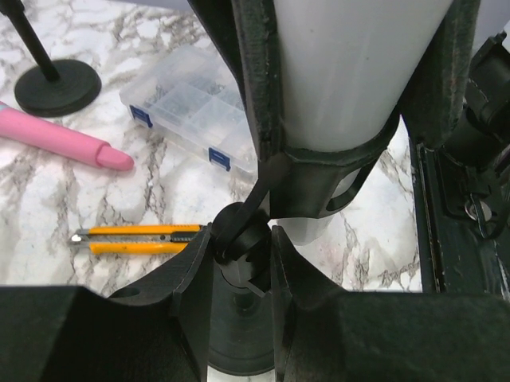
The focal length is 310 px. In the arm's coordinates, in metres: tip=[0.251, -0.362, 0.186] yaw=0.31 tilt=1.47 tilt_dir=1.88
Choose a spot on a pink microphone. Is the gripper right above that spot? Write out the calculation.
Pink microphone: pixel (20, 126)
Where the gripper would land: (243, 234)
Gap right in the image ≈ -0.267 m
Gap up in the image ≈ 0.200 m
Image right, in the arm's axes = (cos(yaw), sin(yaw)) = (cos(0.31), sin(0.31)) = (0.952, 0.305)
Image up, in the arm's axes = (-sin(yaw), cos(yaw)) = (-0.305, 0.952)
Move = gap right × image right + gap up × image up = -0.267 × (0.952, 0.305) + 0.200 × (-0.305, 0.952) = (-0.315, 0.109) m
New position = tip + move = (0.251, -0.362) + (-0.315, 0.109) = (-0.064, -0.253) m
Length of the move = √((-0.315)² + 0.109²) = 0.333 m
Lined up (within 0.02 m)? 0.333 ≥ 0.02, so no
